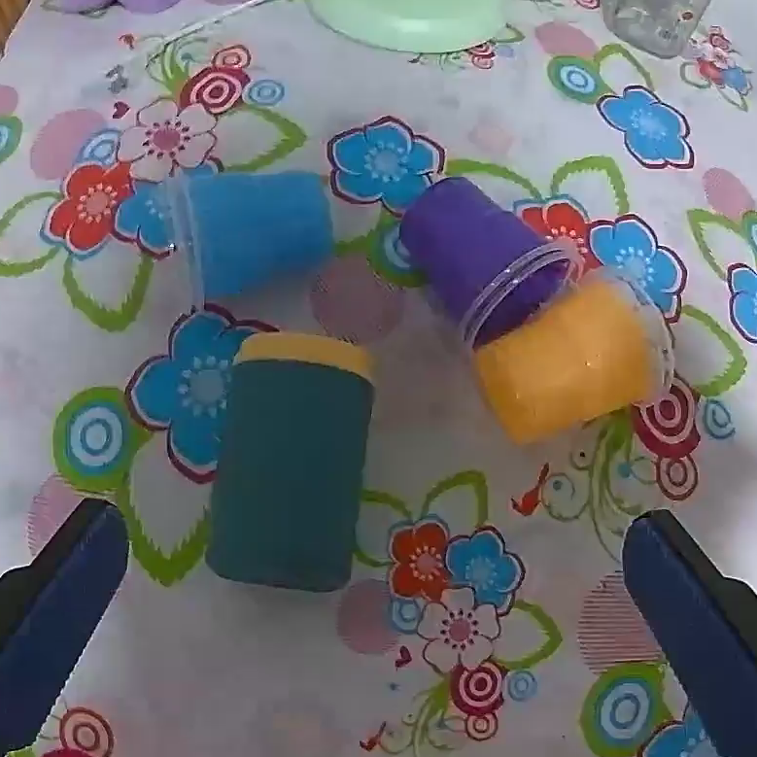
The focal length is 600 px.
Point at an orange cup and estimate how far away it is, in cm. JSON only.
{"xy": [596, 351], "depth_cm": 26.8}
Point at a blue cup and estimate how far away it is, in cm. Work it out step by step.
Location: (245, 232)
Edge pixels: (176, 244), (328, 200)
Apparent size = √((328 - 176)² + (244 - 200)²) = 158 px
Physical size ≈ 8.3 cm
Depth = focal length × physical size / apparent size = 600 × 8.3 / 158 = 31.5 cm
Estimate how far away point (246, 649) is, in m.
0.255
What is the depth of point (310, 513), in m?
0.241
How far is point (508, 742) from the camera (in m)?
0.243
